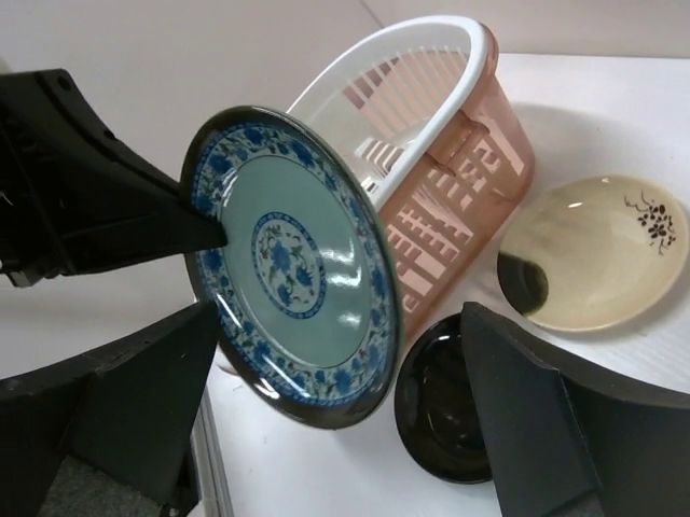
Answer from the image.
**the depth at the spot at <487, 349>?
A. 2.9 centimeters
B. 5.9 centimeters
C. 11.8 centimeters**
C

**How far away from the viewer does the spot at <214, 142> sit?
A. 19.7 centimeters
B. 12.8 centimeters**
A

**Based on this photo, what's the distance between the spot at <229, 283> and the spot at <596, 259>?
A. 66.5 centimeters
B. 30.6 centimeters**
B

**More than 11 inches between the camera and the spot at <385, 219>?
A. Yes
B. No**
A

